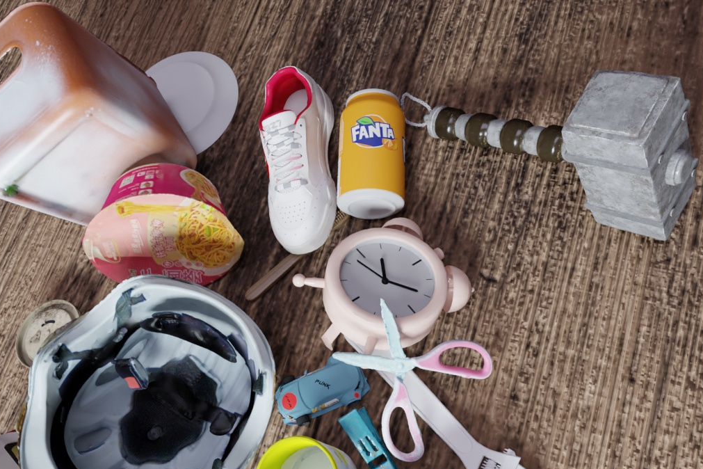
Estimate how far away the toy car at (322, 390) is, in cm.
71.0
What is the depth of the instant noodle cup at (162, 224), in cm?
77.3
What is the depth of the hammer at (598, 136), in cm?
69.7
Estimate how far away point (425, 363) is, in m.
0.631
